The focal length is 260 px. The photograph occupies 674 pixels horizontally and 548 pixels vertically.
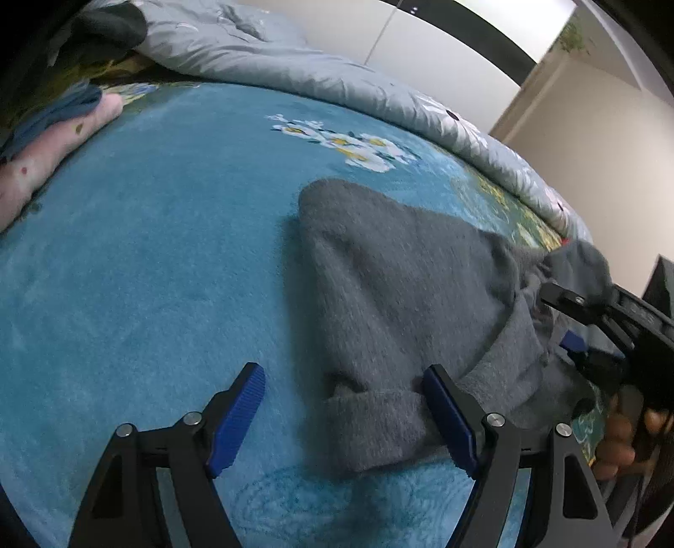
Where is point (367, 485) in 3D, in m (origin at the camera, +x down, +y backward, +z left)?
(0.090, -0.101, -0.013)

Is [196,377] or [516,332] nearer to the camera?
[196,377]

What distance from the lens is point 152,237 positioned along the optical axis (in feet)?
0.436

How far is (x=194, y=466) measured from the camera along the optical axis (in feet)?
0.166

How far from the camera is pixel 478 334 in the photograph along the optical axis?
0.458ft

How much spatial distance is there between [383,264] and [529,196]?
681mm

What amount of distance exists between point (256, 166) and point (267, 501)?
25.0 centimetres

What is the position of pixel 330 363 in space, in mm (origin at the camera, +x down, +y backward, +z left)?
(28, -109, 4)

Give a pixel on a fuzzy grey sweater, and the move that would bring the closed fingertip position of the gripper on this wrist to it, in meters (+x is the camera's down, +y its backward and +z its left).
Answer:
(392, 287), offset (-0.040, 0.000, -0.026)

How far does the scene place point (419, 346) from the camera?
0.123 m

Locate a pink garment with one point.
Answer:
(46,156)

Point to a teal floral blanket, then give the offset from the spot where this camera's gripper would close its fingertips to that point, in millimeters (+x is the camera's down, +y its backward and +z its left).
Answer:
[148,253], offset (-62, 4, 118)

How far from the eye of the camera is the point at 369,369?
4.14 inches

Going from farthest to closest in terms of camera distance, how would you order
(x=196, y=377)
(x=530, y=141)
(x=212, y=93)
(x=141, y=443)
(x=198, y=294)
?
(x=530, y=141) > (x=212, y=93) > (x=198, y=294) > (x=196, y=377) > (x=141, y=443)

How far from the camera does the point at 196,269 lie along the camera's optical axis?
0.134 meters

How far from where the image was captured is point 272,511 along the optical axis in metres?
0.081

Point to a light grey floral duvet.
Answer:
[337, 72]

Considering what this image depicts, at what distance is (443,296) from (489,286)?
0.174ft

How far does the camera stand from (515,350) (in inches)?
5.08

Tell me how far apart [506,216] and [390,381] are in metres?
0.456

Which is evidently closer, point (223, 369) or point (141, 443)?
point (141, 443)
